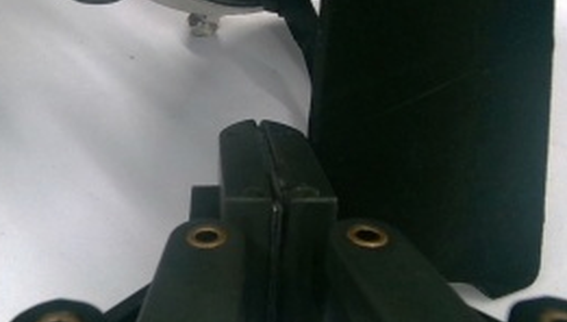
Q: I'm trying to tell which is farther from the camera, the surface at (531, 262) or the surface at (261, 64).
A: the surface at (261, 64)
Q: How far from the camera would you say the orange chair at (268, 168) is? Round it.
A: I don't see the orange chair anywhere in the frame.
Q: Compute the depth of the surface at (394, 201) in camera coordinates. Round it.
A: 9 cm
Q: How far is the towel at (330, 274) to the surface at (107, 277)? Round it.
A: I'd need a view that shows the towel, and this one doesn't.
